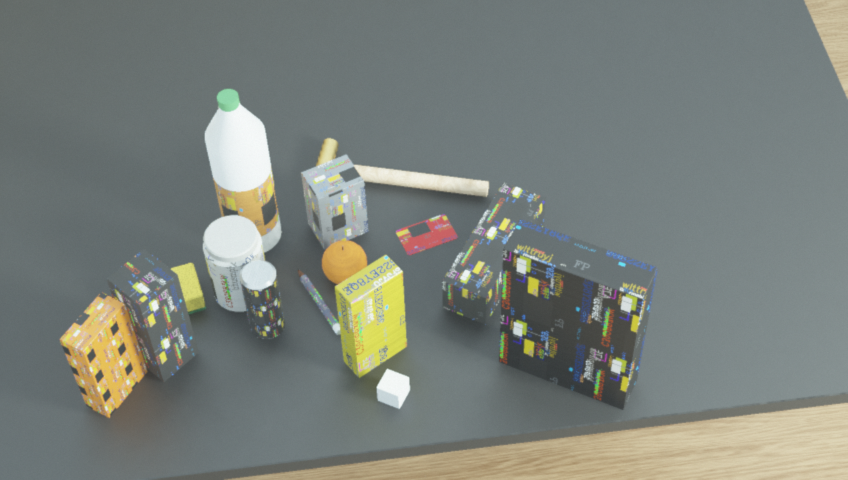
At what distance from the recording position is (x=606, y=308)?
1810mm

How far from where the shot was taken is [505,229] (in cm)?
209.7

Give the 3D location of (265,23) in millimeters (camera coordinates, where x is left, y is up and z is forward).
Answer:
(288, 393, 2493)

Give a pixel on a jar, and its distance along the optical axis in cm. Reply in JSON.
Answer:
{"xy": [230, 257], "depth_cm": 199.1}

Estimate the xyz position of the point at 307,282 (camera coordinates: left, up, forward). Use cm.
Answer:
(17.9, -6.5, 211.4)

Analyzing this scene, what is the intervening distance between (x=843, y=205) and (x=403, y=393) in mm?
786

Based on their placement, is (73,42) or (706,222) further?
(73,42)

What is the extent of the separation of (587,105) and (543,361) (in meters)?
0.562

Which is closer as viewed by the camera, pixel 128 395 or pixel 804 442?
pixel 128 395

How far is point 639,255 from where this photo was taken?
7.046 ft

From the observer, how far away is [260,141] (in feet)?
6.550

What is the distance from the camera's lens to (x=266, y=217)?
211.2cm

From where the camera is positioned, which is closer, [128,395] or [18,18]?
[128,395]

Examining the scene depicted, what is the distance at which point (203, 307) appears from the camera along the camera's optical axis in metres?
2.097

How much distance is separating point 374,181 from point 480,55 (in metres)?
0.350

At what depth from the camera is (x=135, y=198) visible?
2.242 m

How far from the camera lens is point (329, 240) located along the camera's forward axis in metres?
2.155

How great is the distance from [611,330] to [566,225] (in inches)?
14.79
